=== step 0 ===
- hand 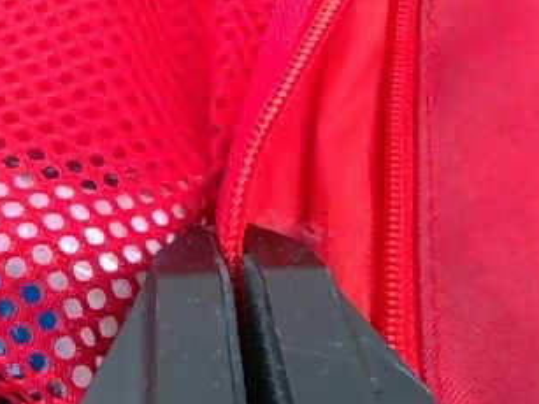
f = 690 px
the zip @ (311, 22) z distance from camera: 10.7 centimeters
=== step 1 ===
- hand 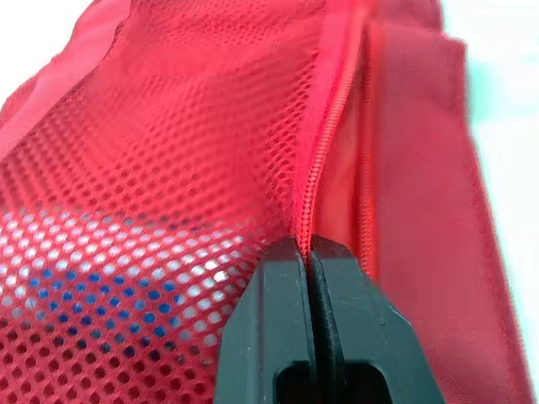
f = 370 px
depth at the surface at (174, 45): 15.6 centimeters
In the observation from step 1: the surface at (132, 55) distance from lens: 15.4 centimeters
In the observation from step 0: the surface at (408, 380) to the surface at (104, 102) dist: 6.3 centimeters
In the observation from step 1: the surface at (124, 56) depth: 15.3 centimeters
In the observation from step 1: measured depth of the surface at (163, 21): 16.5 centimeters
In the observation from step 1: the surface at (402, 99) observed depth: 13.7 centimeters
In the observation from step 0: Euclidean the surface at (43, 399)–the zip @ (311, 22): 6.7 centimeters
